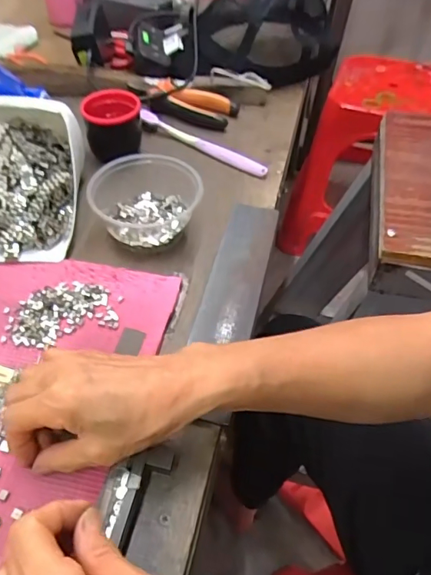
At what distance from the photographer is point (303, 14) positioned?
74.8cm

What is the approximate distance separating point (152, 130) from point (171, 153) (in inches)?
1.52

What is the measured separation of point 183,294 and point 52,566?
0.861 feet

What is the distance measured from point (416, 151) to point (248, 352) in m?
0.476

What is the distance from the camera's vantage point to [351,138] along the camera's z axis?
125.4cm

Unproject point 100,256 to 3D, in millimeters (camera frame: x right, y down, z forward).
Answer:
(-115, -31, 479)

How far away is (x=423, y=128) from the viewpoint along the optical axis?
699 millimetres

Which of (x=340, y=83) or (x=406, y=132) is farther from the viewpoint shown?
(x=340, y=83)

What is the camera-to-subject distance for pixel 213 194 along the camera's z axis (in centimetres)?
53.4

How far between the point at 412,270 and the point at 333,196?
48.35 inches

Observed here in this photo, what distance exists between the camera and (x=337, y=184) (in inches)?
66.70

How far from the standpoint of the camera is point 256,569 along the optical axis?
0.896m

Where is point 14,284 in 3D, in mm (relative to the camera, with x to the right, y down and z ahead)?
(-181, -2, 427)

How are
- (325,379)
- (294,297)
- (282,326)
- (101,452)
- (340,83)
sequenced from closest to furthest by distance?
1. (101,452)
2. (325,379)
3. (282,326)
4. (294,297)
5. (340,83)

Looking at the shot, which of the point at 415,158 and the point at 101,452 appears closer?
the point at 101,452

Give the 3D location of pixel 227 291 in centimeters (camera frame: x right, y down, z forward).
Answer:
(1.0, 0.4, 43.4)

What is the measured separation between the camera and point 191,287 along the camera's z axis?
1.466 feet

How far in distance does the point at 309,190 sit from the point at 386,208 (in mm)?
857

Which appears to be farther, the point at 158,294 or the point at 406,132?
the point at 406,132

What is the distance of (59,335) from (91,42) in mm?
449

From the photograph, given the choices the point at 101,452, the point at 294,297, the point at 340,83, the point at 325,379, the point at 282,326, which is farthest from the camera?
the point at 340,83

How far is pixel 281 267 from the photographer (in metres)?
1.454

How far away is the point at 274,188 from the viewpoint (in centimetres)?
54.5
